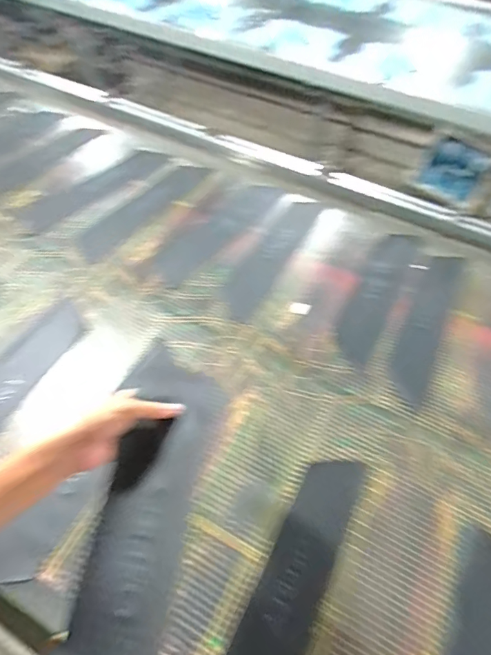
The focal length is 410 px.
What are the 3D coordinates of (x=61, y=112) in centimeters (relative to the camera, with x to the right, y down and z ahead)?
(-61.0, -71.5, 135.9)

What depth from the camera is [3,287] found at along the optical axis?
35.10 inches

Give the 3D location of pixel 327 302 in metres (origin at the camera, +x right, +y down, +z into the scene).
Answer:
(0.192, -0.059, 0.954)

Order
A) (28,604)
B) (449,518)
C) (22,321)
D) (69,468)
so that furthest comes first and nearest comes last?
(22,321) > (449,518) > (28,604) > (69,468)

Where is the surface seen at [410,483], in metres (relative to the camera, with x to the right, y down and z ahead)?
(0.285, 0.269, 0.706)

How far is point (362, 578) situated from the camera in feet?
2.01

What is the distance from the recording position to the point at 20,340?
0.82 m

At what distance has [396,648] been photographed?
57.1cm

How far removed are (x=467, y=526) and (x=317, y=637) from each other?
0.30 meters

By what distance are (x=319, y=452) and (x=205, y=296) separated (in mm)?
422

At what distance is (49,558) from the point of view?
61.4cm

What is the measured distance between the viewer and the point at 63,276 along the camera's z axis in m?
0.93

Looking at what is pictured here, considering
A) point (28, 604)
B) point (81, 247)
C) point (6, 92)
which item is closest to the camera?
point (28, 604)

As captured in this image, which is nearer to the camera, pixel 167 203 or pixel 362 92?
pixel 167 203

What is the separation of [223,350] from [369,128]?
7.466 feet

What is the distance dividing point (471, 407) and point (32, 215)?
3.522ft

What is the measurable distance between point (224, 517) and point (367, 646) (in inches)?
10.37

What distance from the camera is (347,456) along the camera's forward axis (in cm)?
73.0

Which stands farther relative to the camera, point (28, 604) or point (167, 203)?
point (167, 203)

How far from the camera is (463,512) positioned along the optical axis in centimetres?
68.8

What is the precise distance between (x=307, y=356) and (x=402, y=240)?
492mm

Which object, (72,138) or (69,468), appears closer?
(69,468)

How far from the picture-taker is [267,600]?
598 millimetres
